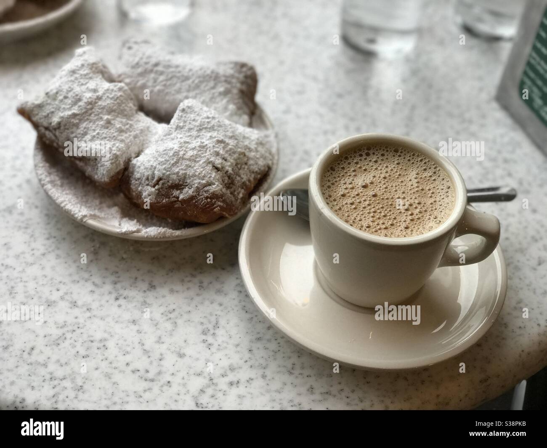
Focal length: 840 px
> Could you estimate how far the metal spoon is from the camera, in cm? Round it. Number only.
52
> Along the viewing direction, how far away is the white saucer at [355, 325], in cm? Round it. Number only.
47
> What's the camera depth reading for the square beignet at [198, 166], in cm? Round it. Number only.
50
